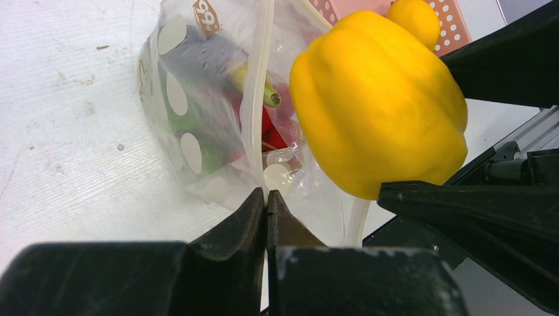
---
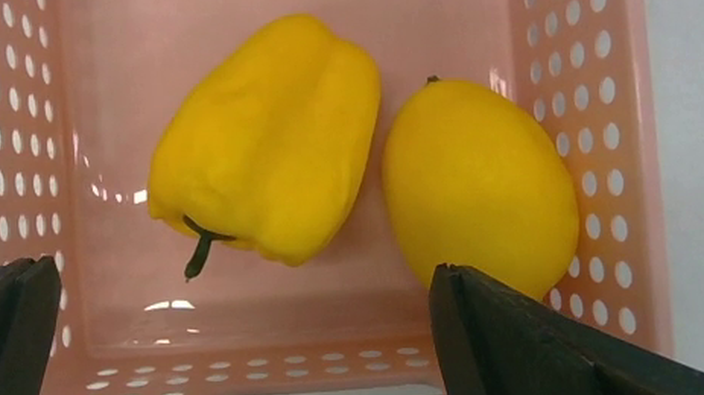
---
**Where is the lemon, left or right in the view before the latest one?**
right

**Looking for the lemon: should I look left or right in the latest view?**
right

